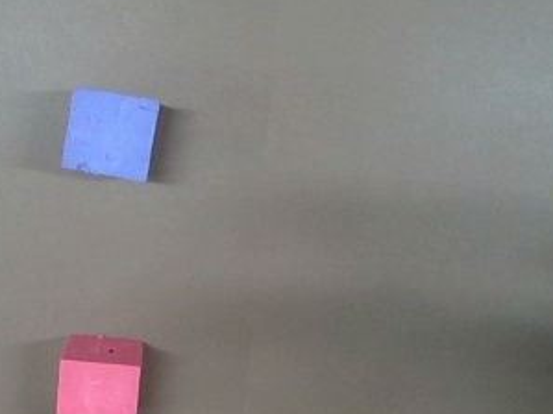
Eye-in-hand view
<question>How far from the surface at (509,220) is the surface at (110,80)? Reply in plain English.</question>
<answer>The vector from the surface at (110,80) to the surface at (509,220) has a length of 34.0 cm.</answer>
<question>Camera-to-surface at (509,220) range? Reply in plain English.</question>
<answer>The camera sees the surface at (509,220) at a depth of 61.1 cm.</answer>
<question>Estimate depth: the surface at (298,248). Reply in plain English.</question>
<answer>The camera sees the surface at (298,248) at a depth of 58.6 cm.</answer>
